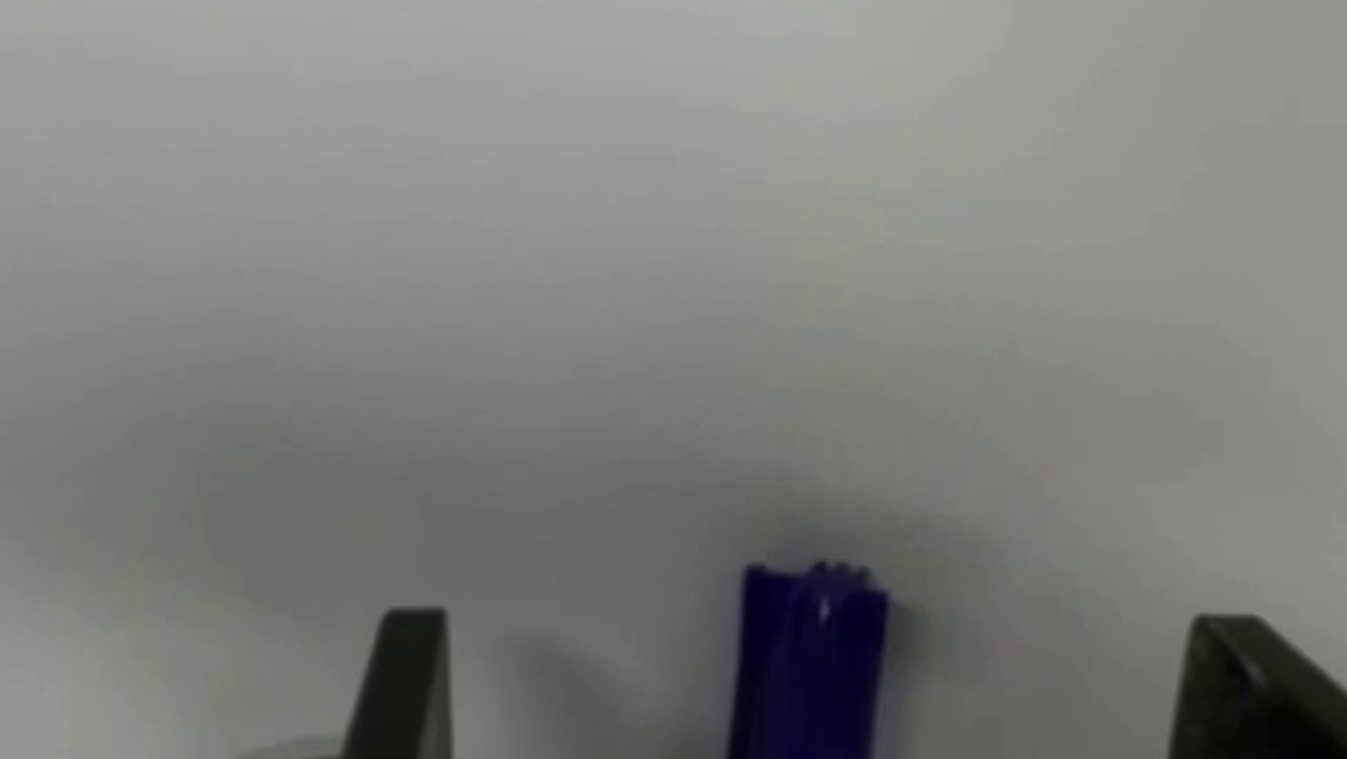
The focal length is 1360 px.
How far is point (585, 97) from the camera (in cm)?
16.4
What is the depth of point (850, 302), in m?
0.169
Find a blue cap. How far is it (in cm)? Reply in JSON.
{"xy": [809, 613], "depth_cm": 17.0}
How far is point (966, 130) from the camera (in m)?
0.162
